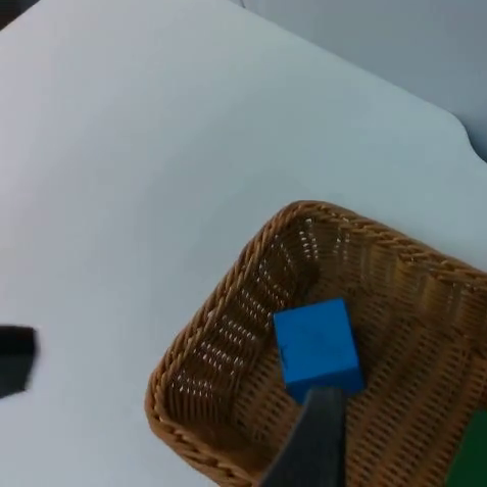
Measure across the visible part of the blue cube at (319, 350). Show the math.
True span ~ 4.9 cm
Edges: (279, 358), (355, 344)
Apparent span = sqrt((355 - 279)**2 + (358 - 344)**2) = 77 px
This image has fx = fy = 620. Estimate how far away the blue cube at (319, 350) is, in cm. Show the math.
Distance = focal length * true span / apparent span = 620 * 4.9 / 77 = 39.5 cm
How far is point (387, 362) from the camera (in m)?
0.440
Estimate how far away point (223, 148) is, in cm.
56.9
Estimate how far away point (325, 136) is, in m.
0.560
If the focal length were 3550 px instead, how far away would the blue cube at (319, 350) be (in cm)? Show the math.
Distance = focal length * true span / apparent span = 3550 * 4.9 / 77 = 225.9 cm
